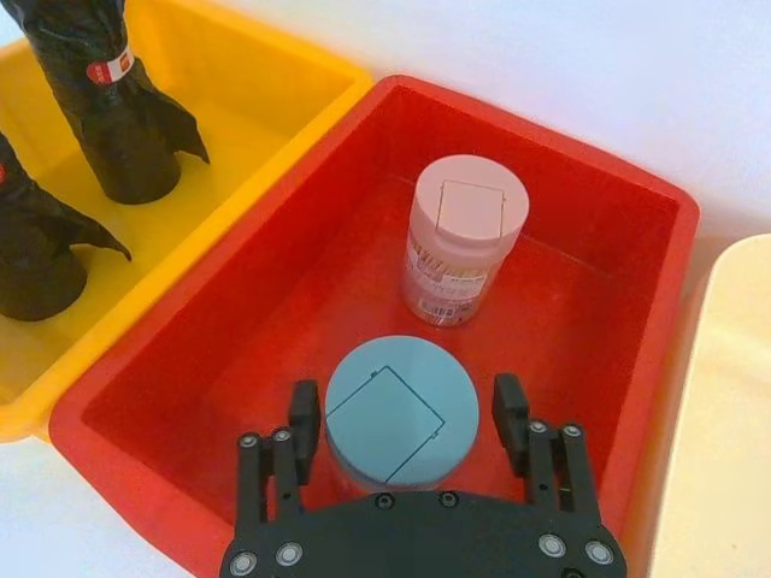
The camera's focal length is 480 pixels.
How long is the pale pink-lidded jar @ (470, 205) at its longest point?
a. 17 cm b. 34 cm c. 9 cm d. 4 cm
c
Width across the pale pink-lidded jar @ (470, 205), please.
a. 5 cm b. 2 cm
a
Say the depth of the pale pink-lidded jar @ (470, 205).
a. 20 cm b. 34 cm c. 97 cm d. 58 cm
a
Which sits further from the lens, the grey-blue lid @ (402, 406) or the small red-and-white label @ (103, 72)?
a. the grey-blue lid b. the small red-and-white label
b
